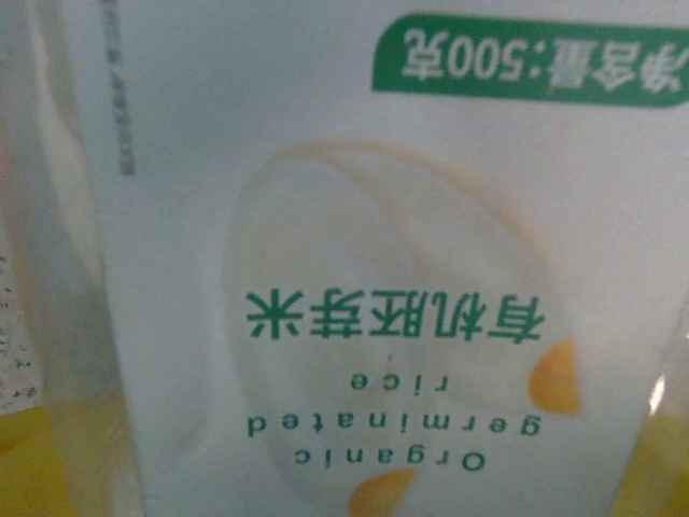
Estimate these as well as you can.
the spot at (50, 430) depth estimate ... 2.8 inches
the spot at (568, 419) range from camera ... 2.6 inches
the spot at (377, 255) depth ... 2.3 inches
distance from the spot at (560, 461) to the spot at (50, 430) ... 3.5 inches
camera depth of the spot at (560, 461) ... 2.8 inches
